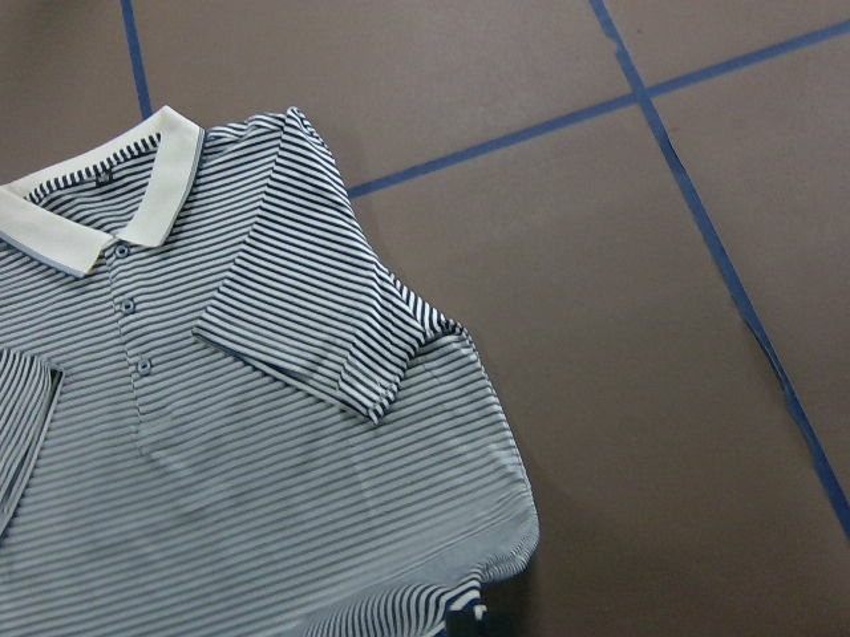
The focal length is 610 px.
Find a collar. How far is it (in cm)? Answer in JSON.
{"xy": [55, 239], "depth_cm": 50.7}
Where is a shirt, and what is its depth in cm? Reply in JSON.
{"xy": [258, 441], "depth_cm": 44.2}
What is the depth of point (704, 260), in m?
0.443
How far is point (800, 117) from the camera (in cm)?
46.5
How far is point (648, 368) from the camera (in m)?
0.427
